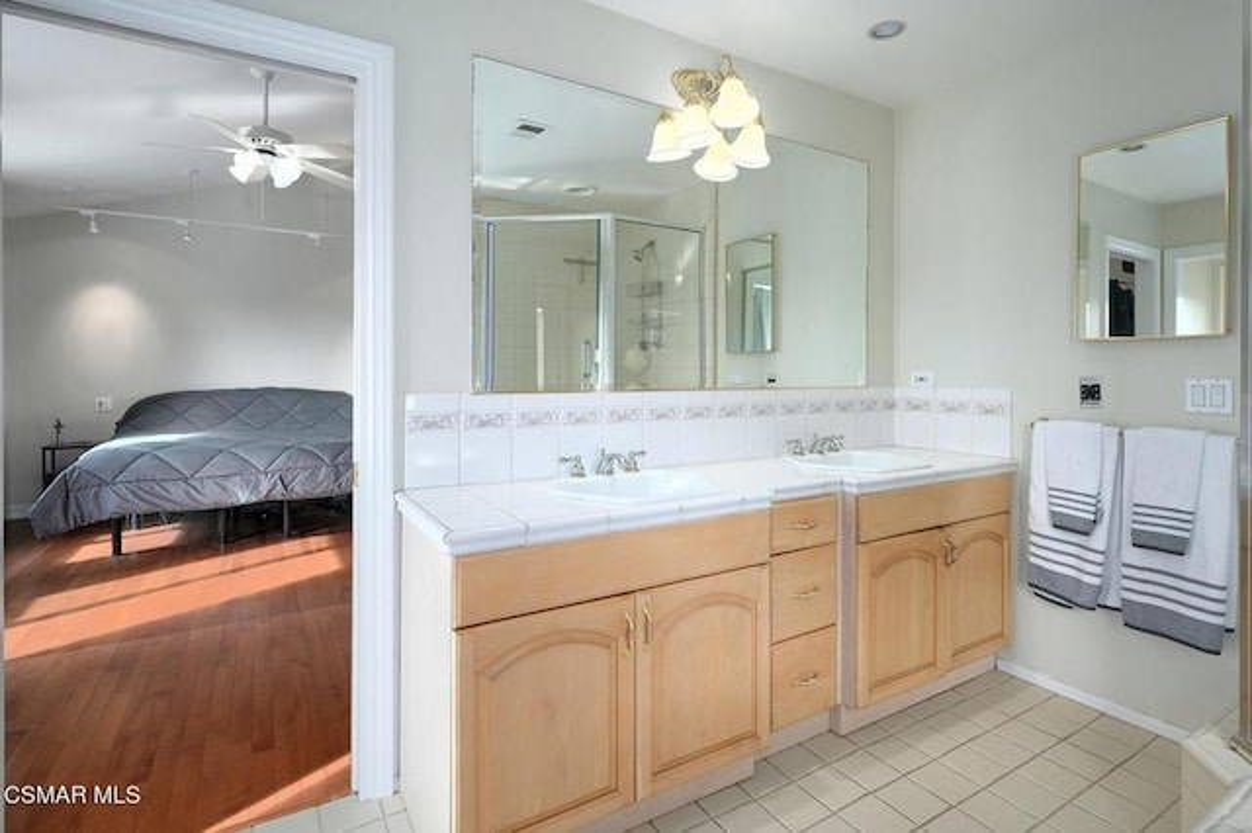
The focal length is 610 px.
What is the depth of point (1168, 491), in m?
1.905
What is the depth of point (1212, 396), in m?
1.902
